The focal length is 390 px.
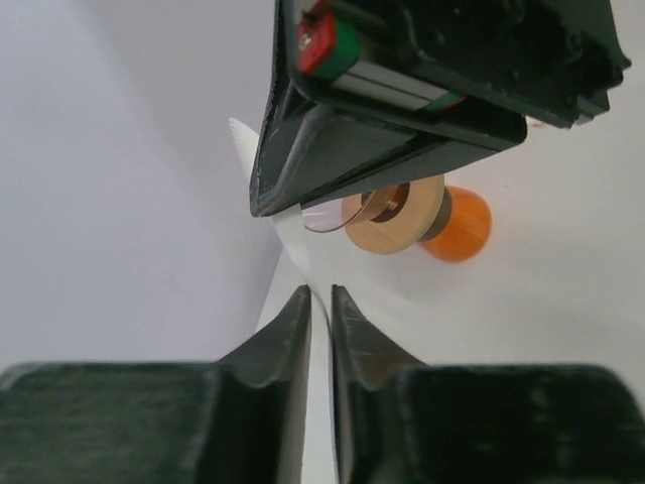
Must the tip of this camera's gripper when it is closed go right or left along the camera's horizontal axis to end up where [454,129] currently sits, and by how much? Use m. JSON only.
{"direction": "right", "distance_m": 0.029}

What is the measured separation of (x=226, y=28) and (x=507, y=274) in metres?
0.540

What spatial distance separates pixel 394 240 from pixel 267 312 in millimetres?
428

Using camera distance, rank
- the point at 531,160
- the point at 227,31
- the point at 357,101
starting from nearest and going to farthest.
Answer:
the point at 357,101, the point at 531,160, the point at 227,31

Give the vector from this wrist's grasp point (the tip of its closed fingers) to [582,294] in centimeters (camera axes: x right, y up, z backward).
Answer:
(24.2, -2.9, -21.7)

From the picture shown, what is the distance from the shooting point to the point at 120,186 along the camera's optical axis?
0.574 metres

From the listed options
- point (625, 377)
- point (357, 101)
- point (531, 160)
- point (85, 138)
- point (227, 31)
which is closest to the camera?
point (357, 101)

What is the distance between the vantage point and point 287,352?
8.5cm

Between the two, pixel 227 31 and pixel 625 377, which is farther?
pixel 227 31

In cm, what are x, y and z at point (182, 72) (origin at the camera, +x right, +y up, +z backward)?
(-21.4, 25.9, -58.5)

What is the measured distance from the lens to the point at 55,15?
48.6 cm

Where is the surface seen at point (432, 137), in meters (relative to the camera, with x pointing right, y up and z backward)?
(0.025, 0.025, -0.090)

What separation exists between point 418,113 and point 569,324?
1.225 feet

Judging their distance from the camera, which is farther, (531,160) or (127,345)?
(127,345)

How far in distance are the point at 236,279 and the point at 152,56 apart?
1.250 feet

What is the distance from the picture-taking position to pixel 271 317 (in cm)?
72.3

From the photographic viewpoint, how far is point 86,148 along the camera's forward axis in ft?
1.764

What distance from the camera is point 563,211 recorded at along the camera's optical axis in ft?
1.292

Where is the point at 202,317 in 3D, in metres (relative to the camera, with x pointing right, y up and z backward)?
(-0.222, -0.129, -0.703)

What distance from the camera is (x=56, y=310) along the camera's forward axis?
0.565 meters

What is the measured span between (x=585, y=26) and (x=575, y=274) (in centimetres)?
36.1

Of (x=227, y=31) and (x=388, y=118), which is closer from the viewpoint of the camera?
(x=388, y=118)

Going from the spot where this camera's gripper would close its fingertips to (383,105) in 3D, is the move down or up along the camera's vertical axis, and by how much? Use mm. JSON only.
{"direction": "up", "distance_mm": 44}

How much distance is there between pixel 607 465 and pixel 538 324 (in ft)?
1.345

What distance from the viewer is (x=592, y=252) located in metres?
0.368

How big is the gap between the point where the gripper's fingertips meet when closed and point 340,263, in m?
0.469

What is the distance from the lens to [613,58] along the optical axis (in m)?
0.080
